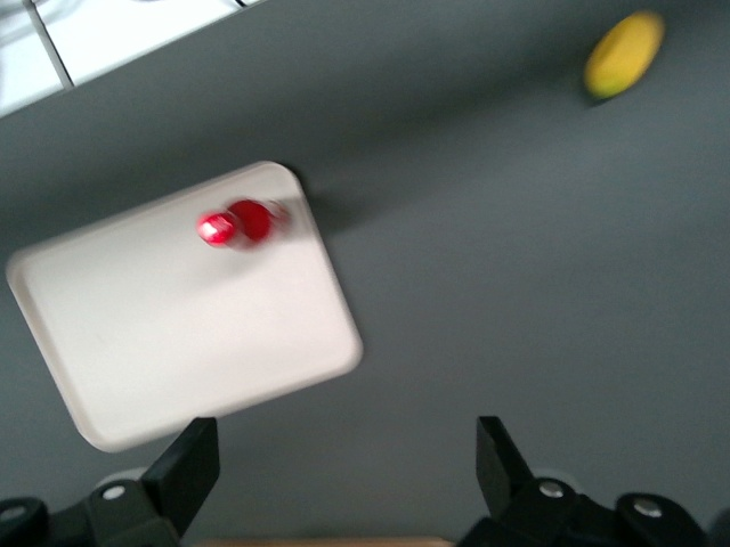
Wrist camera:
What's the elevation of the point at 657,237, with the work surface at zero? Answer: 0.0 cm.
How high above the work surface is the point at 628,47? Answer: 5.5 cm.
